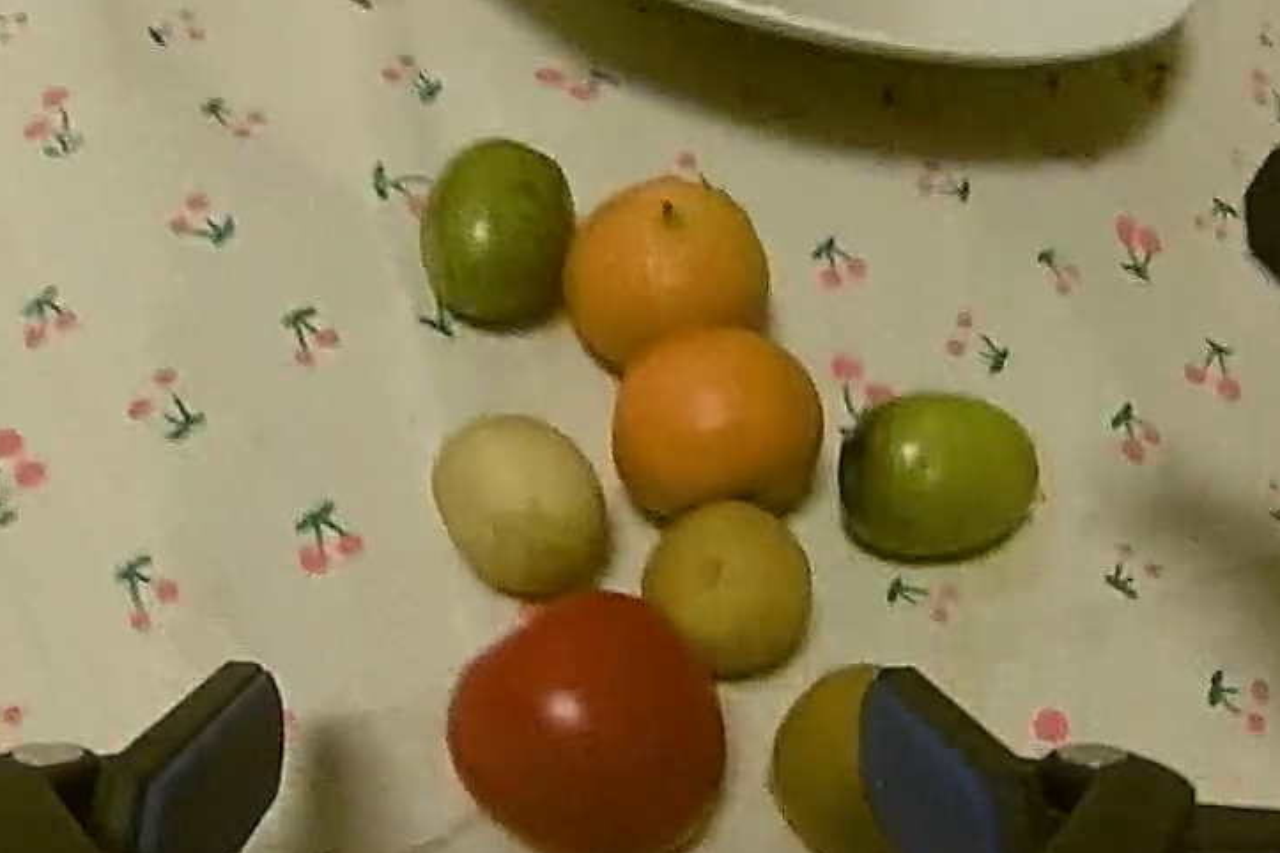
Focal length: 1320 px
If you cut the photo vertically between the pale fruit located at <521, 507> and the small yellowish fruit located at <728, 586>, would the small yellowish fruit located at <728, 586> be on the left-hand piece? no
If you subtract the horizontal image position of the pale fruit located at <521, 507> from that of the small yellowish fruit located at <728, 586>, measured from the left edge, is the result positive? yes
